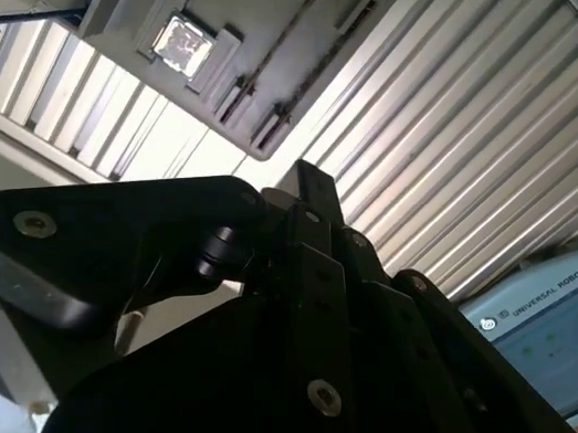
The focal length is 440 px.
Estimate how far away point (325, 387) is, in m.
0.066
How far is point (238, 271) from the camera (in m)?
0.109
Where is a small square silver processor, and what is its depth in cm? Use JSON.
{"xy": [184, 46], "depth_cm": 31.7}
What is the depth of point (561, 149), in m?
0.375
